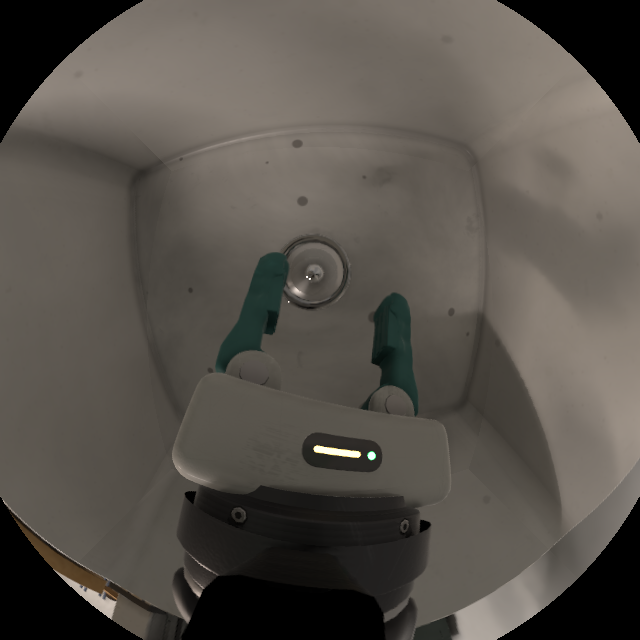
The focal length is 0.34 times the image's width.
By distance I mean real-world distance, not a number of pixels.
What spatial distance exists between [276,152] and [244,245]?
12.3 centimetres

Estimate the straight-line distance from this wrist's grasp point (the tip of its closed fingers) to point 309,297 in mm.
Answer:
134

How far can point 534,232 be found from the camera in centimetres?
15.4

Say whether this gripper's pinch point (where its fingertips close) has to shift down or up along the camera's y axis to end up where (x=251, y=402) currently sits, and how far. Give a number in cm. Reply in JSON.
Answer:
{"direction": "down", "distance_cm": 3.5}

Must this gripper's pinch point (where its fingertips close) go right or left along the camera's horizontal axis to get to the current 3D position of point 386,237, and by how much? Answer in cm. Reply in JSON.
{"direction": "right", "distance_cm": 7.1}

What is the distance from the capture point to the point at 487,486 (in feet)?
0.56

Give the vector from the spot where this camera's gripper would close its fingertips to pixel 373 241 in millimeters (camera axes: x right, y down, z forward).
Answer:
(55, -76, 123)

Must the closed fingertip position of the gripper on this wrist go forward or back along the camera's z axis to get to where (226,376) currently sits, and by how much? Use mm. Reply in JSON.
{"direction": "back", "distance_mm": 74}

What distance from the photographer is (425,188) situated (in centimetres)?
22.6

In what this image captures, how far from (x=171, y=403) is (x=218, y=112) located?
16.13 inches

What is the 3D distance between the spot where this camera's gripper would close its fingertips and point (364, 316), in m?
0.16

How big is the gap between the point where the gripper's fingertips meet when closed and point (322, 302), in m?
0.14

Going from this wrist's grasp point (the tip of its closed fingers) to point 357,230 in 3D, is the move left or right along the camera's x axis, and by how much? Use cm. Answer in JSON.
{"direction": "right", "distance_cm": 3.5}

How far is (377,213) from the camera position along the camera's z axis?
23.5cm

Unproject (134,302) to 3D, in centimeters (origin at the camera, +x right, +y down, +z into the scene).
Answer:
(-26.1, -2.5, 23.2)

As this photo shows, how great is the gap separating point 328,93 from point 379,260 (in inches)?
7.94

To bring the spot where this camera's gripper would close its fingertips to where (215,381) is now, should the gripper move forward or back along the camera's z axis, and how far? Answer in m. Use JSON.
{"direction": "back", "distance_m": 0.077}

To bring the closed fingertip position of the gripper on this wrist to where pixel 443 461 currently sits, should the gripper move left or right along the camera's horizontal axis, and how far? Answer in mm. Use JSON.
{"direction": "right", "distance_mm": 26}

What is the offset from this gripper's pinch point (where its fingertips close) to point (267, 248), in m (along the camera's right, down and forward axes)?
(-0.069, -0.065, 0.119)

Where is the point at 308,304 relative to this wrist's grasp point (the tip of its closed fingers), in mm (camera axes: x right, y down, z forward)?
(-22, -1, 139)
